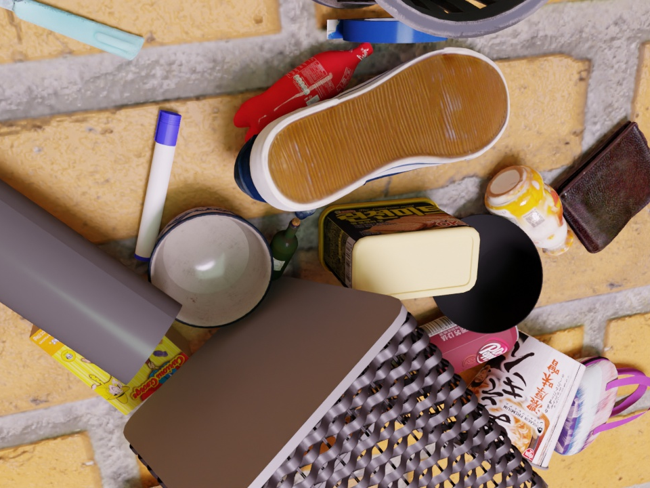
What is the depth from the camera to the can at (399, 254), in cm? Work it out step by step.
Opposite edges: (319, 256), (480, 241)
True span parallel to the image plane ≈ 15.9 cm
Span in the image = √((480 - 319)² + (256 - 241)²) = 162 px
Focal length ≈ 620 px
Distance from the camera = focal length × true span / span in the image = 620 × 15.9 / 162 = 60.9 cm
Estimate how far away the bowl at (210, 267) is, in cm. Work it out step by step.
Opposite edges: (148, 268), (272, 268)
True span parallel to the image plane ≈ 11.9 cm
Span in the image = 272 - 148 = 124 px
Distance from the camera = focal length × true span / span in the image = 620 × 11.9 / 124 = 59.5 cm
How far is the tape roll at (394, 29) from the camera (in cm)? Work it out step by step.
Opposite edges: (327, 38), (447, 39)
True span parallel to the image plane ≈ 10.4 cm
Span in the image = √((447 - 327)² + (39 - 38)²) = 120 px
Distance from the camera = focal length × true span / span in the image = 620 × 10.4 / 120 = 53.7 cm
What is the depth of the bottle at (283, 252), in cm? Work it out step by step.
Opposite edges: (300, 221), (272, 278)
True span parallel to the image plane ≈ 6.1 cm
Span in the image = √((300 - 272)² + (278 - 221)²) = 64 px
Distance from the camera = focal length × true span / span in the image = 620 × 6.1 / 64 = 59.1 cm
